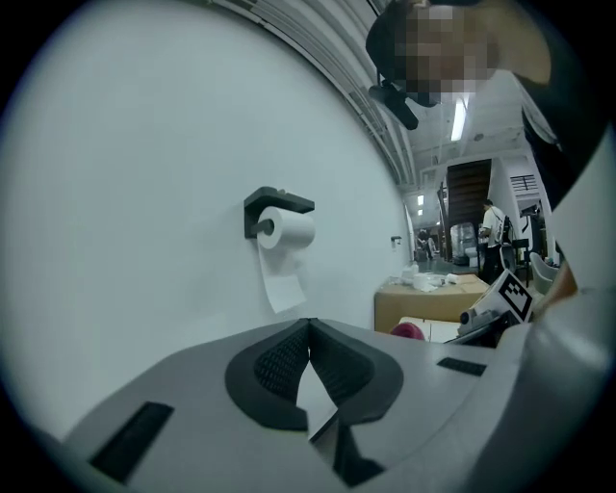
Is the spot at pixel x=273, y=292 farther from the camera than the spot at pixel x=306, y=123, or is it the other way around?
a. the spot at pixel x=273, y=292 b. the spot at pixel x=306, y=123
b
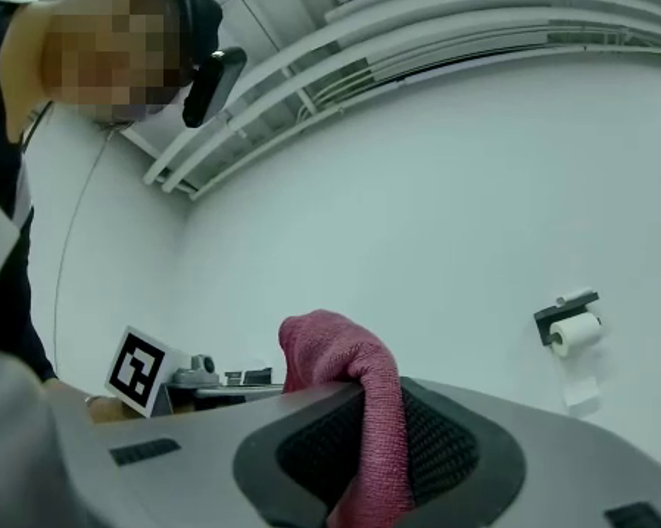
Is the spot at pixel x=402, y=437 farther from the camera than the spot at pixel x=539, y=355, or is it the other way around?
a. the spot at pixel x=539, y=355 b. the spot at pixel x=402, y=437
a
